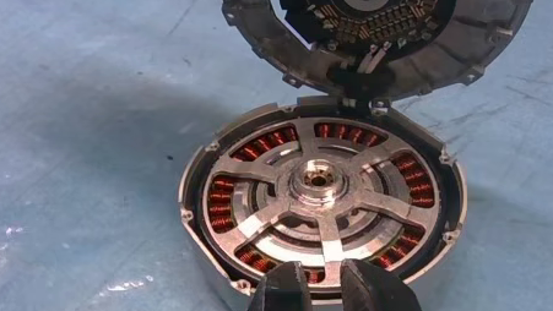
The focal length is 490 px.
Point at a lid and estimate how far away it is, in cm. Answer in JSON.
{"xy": [395, 12], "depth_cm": 15.5}
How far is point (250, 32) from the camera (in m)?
0.169
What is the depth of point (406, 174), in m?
0.168
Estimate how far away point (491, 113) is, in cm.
22.7
